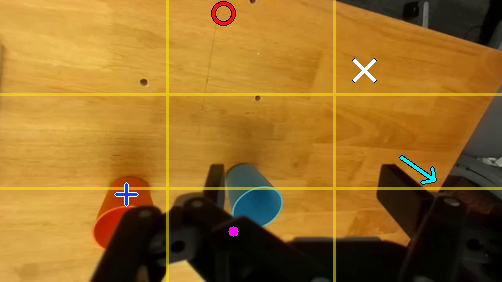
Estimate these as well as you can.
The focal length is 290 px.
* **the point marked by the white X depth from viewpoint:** 0.47m
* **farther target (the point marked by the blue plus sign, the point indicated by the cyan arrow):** The point indicated by the cyan arrow
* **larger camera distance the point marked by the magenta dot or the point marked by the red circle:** The point marked by the red circle
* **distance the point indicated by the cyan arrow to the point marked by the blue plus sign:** 0.65m
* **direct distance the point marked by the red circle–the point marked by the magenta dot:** 0.34m
